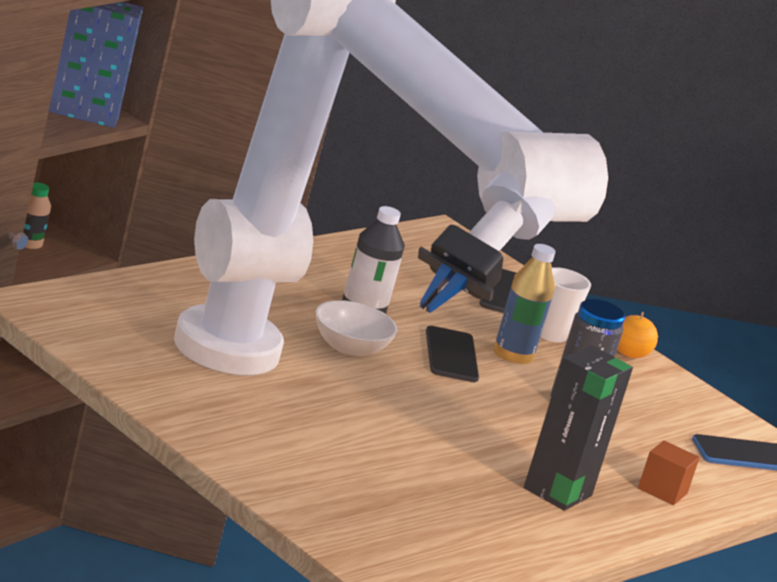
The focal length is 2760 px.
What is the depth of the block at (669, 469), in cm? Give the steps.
Actual span ~ 7.1 cm
Endpoints: (657, 497), (680, 448)
Apparent span = sqrt((680 - 657)**2 + (497 - 448)**2) = 54 px
Depth = focal length * actual span / apparent span = 2760 * 7.1 / 54 = 362.9 cm
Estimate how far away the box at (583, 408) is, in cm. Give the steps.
Actual span ~ 20.7 cm
Endpoints: (552, 504), (602, 350)
Apparent span = sqrt((602 - 552)**2 + (504 - 350)**2) = 162 px
Depth = focal length * actual span / apparent span = 2760 * 20.7 / 162 = 352.7 cm
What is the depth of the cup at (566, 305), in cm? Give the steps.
Actual span ~ 10.4 cm
Endpoints: (560, 341), (572, 271)
Apparent span = sqrt((572 - 560)**2 + (341 - 271)**2) = 71 px
Depth = focal length * actual span / apparent span = 2760 * 10.4 / 71 = 404.3 cm
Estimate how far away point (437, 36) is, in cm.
604.6
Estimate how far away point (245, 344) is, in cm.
363.1
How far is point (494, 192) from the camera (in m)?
3.325
